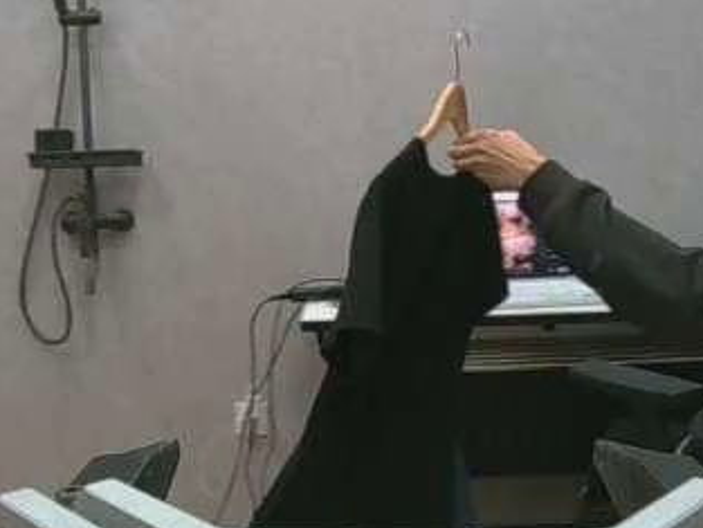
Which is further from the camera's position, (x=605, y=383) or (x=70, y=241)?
(x=70, y=241)

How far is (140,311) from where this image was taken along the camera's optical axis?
2.371 meters

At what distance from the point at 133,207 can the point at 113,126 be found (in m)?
0.220

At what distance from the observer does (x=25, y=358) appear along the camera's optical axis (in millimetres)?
2380

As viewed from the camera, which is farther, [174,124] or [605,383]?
[174,124]

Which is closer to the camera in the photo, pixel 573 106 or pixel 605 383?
pixel 605 383

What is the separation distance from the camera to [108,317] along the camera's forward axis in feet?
7.784

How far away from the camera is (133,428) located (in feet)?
7.855

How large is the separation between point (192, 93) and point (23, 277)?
2.205ft

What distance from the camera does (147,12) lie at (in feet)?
7.530

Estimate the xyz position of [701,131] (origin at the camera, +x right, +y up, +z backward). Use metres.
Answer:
(0.932, 0.353, -2.333)

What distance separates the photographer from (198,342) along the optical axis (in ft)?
7.811

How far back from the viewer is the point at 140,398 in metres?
2.394

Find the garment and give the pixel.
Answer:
(403, 320)

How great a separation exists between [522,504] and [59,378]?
1.308 metres

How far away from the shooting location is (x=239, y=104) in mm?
2320

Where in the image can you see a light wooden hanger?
(445,113)

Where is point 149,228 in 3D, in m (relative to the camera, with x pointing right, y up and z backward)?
(-0.540, 0.097, -2.350)

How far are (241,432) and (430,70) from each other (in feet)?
3.589
